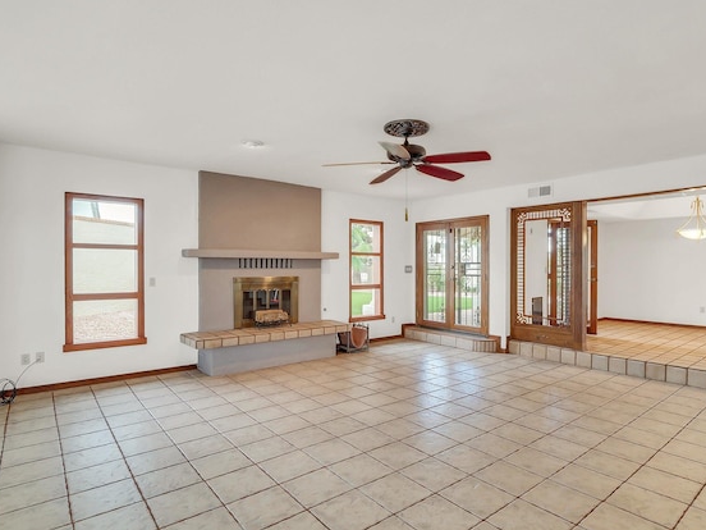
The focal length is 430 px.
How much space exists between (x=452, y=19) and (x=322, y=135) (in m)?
2.08

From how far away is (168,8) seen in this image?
220 cm

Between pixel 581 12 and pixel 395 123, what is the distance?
1733 millimetres

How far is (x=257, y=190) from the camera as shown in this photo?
622cm

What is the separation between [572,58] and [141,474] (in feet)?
12.6

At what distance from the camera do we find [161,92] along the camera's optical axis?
3260mm

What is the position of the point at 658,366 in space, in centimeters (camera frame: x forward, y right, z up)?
(497, 371, -124)

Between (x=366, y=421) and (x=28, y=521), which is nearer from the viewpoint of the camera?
(x=28, y=521)

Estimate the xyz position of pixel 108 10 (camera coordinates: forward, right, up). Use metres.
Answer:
(2.24, -1.23, 1.28)

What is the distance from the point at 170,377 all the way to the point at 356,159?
139 inches

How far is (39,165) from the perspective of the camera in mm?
4798

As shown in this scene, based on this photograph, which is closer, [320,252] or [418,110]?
[418,110]

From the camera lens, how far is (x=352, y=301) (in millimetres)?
7605

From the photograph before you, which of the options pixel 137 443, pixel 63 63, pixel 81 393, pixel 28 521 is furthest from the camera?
pixel 81 393

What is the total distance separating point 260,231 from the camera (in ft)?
20.5

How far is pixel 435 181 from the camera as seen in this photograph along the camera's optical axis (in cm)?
623

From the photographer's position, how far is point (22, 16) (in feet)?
7.59

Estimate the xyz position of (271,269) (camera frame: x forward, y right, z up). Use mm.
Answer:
(6367, -1193, -72)

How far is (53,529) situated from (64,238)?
353cm

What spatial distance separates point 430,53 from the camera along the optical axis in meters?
2.56

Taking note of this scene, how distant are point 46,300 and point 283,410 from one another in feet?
9.73

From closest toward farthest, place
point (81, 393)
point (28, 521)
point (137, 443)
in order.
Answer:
point (28, 521), point (137, 443), point (81, 393)

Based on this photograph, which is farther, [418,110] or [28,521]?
[418,110]
